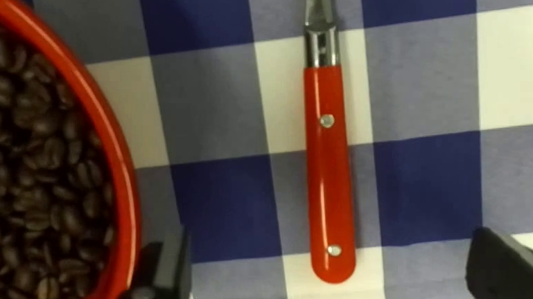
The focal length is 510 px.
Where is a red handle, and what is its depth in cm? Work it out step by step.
Location: (331, 218)
Edge pixels: (323, 67), (334, 283)
Size in the image = sqrt((334 - 323)^2 + (283 - 67)^2) = 216 px
Actual size ≈ 8.6 cm
Depth = focal length * actual size / size in the image = 510 * 8.6 / 216 = 20.3 cm
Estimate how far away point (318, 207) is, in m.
0.200
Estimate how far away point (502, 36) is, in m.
0.186
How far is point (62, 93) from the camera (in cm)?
16.9
